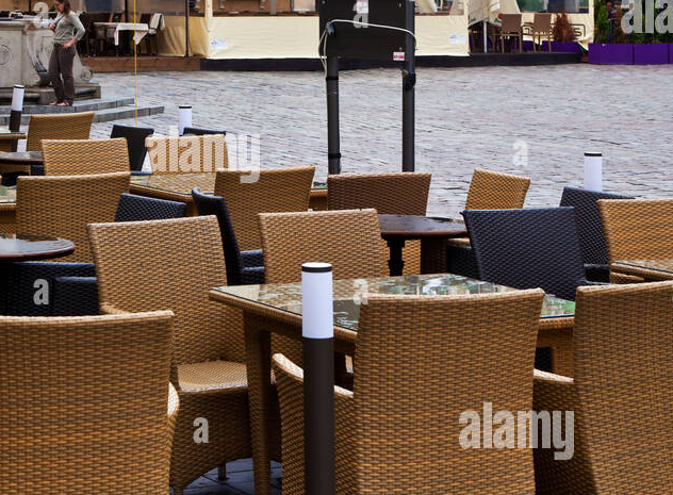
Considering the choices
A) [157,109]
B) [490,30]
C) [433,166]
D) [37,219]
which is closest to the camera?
[37,219]

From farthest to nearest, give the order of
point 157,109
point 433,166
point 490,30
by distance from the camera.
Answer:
point 490,30
point 157,109
point 433,166

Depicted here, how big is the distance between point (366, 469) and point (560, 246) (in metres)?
2.70

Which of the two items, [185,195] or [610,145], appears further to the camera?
[610,145]

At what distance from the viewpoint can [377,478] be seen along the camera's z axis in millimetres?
4516

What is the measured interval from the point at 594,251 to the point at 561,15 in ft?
109

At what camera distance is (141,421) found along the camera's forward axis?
166 inches

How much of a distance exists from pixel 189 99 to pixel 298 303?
2057 centimetres

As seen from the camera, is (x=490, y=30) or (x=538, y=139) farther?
(x=490, y=30)

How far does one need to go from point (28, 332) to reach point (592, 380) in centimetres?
158

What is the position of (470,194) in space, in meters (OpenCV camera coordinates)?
(0.62, -0.25, 8.39)

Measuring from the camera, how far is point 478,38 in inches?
1573

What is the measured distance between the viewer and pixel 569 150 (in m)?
18.9

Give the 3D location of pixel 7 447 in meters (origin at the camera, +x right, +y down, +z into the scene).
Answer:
(-0.76, 0.46, 4.10)

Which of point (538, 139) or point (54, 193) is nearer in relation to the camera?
point (54, 193)

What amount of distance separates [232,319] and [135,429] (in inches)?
89.2

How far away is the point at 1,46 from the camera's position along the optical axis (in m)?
24.2

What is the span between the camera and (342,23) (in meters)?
10.4

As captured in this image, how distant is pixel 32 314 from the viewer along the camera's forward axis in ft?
21.0

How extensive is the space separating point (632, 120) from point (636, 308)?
18.3 meters

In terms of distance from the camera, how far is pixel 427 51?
38037 mm

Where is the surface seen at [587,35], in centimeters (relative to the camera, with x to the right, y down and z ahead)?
(577, -489, 4169)

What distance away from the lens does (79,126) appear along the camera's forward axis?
11.2 metres
